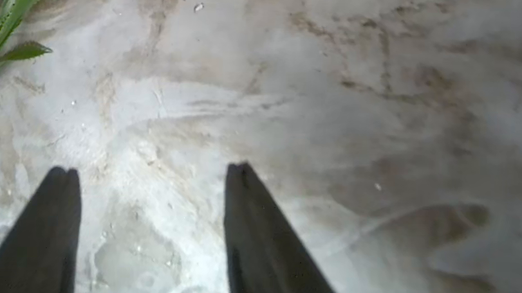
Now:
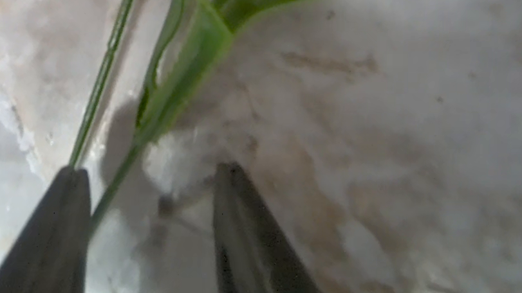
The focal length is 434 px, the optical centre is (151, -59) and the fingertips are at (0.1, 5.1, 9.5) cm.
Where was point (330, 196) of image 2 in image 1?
[16, 149]
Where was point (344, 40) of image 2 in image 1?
[36, 74]
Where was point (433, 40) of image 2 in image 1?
[66, 81]
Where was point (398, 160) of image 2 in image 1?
[42, 137]
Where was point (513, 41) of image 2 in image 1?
[92, 88]
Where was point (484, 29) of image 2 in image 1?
[83, 81]
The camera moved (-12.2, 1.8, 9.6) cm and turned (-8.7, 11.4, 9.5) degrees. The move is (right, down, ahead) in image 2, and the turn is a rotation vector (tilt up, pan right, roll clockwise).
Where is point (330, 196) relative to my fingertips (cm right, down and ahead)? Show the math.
Match in image 1: (16, 149)
Lens distortion: small
With the camera's turn undone = (16, 149) rotated by (8.7, -11.4, -9.5) degrees = (-41, 112)
Shift in x = -41 − 330 = -371 px
Pixels from centre = -41 − 151 = -192 px
Depth = (focal length × move right − pixels from centre × move ahead) ÷ shift = (434 × (-12.2) − (-192) × 9.6) ÷ (-371) = (-5294.8 − (-1843.2)) ÷ (-371) = -3451.6 ÷ (-371) = 9.3 cm
Right of the camera ≈ 3.9 cm
Down from the camera ≈ 5.1 cm
Offset = (right, down, depth) − fingertips = (3.9, 5.1, 9.3) − (0.1, 5.1, 9.5) = (3.8, 0.0, -0.2) cm
Between the fingers? maybe
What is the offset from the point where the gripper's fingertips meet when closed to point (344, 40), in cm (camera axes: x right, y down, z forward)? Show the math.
Match in image 1: (36, 74)
Lens distortion: small
With the camera's turn undone = (36, 74) rotated by (8.7, -11.4, -9.5) degrees = (-36, 36)
Shift in x = -36 − 344 = -380 px
Pixels from centre = -36 − 151 = -187 px
Depth = (focal length × move right − pixels from centre × move ahead) ÷ shift = (434 × (-12.2) − (-187) × 9.6) ÷ (-380) = (-5294.8 − (-1795.2)) ÷ (-380) = -3499.6 ÷ (-380) = 9.2 cm
Right of the camera = (x − centre x) × depth ÷ focal length = (344 − 151) × 9.2 ÷ 434 = 4.1 cm
Down from the camera = (y − centre y) × depth ÷ focal length = (40 − (-59)) × 9.2 ÷ 434 = 2.1 cm
Offset = (right, down, depth) − fingertips = (4.1, 2.1, 9.2) − (0.1, 5.1, 9.5) = (4.0, -3.0, -0.3) cm
Between the fingers? no
